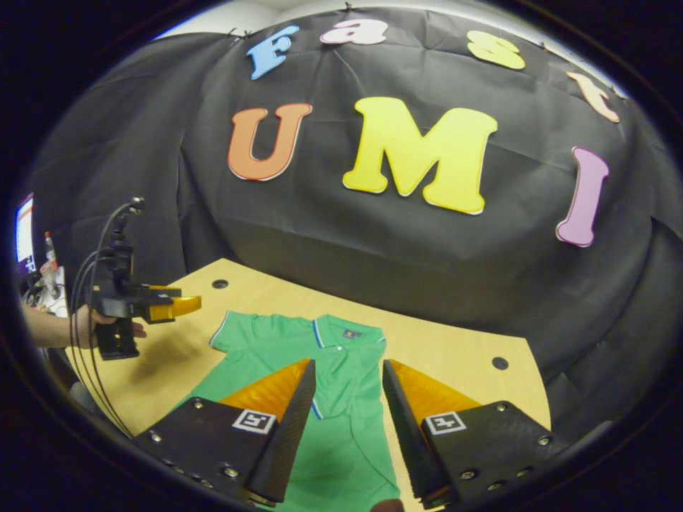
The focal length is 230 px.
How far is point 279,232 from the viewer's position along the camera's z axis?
0.665 m

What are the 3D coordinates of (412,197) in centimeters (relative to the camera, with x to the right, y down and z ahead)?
(16.9, -16.1, 51.2)

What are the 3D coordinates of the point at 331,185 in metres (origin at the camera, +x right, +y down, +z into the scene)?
(-0.028, -0.212, 0.574)

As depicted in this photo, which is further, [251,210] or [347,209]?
[251,210]

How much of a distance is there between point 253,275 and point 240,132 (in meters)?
0.558

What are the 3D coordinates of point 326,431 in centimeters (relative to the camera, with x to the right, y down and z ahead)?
(-2.9, 31.1, 25.3)

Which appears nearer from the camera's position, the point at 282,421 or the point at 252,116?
the point at 282,421

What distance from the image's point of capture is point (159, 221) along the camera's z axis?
2.130ft

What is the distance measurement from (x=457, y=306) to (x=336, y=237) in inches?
15.85

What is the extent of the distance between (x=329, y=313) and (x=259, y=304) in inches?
7.61

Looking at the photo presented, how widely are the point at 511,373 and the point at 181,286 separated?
3.174ft

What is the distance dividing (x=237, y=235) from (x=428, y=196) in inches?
24.38

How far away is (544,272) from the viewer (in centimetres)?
42.2

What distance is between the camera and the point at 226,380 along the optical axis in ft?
1.048

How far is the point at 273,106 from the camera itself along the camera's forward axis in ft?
1.778

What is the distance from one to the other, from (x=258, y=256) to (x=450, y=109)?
0.766m

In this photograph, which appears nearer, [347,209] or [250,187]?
[347,209]

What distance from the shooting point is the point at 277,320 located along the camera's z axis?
52.9cm

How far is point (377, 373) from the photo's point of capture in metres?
0.388

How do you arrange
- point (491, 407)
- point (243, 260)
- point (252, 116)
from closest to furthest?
point (491, 407), point (252, 116), point (243, 260)

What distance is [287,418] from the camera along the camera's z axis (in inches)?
2.86

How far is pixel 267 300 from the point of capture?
0.604m

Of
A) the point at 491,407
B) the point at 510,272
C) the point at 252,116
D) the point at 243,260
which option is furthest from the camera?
the point at 243,260
